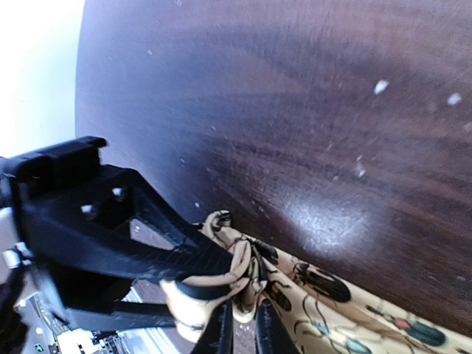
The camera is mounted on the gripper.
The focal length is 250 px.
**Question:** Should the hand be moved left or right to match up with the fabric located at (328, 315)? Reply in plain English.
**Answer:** Right.

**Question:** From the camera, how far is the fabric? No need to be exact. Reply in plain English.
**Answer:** Roughly 0.07 m from the viewpoint.

